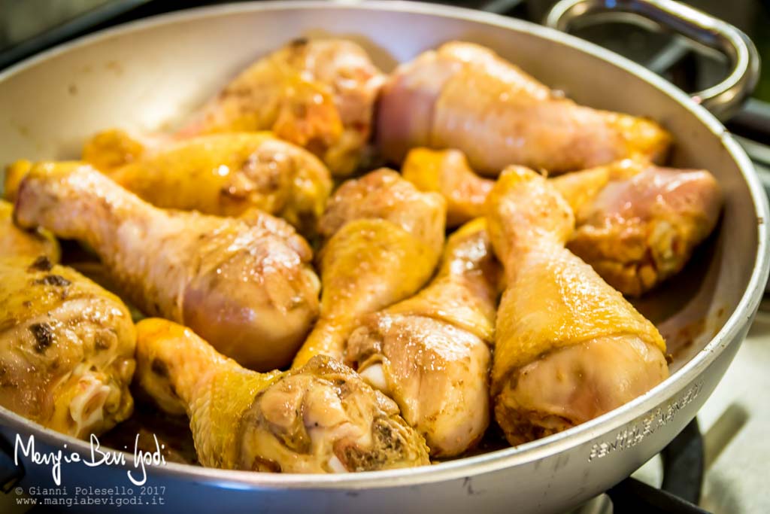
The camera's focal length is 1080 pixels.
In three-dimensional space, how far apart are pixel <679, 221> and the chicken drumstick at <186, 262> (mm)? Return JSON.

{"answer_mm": 188}

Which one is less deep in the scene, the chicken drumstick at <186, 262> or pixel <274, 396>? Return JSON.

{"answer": "pixel <274, 396>"}

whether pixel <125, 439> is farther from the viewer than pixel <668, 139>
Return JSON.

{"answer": false}

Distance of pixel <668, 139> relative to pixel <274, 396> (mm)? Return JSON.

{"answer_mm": 227}

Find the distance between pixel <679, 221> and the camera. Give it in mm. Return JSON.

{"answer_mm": 415}

